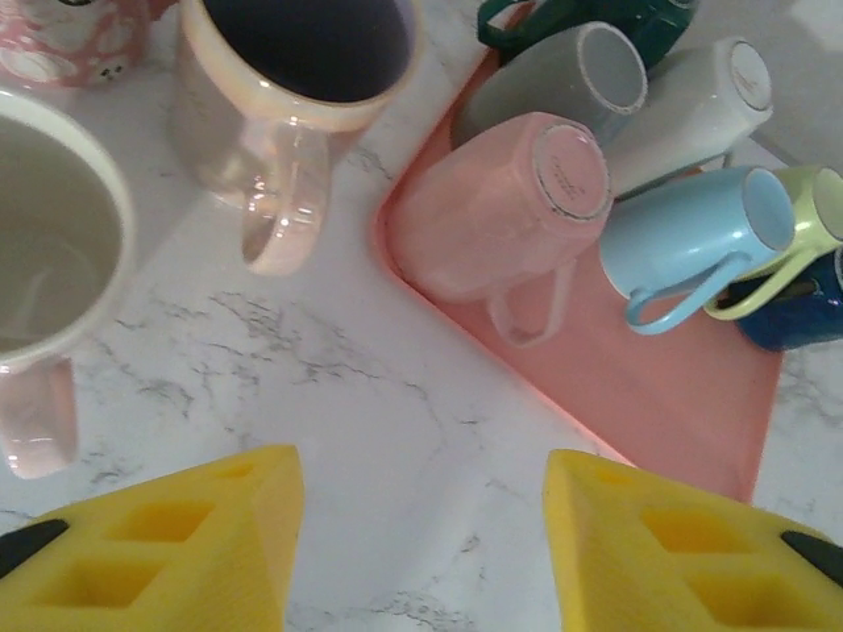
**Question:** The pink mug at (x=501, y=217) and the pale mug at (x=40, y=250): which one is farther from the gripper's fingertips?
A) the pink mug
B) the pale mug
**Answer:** B

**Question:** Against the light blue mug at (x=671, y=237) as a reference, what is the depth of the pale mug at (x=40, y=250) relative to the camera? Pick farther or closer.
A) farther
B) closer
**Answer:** B

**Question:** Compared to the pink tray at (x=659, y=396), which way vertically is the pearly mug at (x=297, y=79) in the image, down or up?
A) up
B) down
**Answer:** A

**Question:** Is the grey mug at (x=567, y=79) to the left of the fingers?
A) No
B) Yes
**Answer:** A

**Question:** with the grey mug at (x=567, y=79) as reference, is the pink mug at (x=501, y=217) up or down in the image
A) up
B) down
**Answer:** B

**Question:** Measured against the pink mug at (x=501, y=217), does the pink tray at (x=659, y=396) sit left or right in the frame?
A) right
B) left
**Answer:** A

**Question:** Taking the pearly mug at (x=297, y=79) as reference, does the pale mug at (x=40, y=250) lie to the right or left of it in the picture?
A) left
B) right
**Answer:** A

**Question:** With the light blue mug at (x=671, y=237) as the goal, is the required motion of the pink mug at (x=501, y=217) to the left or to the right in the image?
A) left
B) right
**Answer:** B

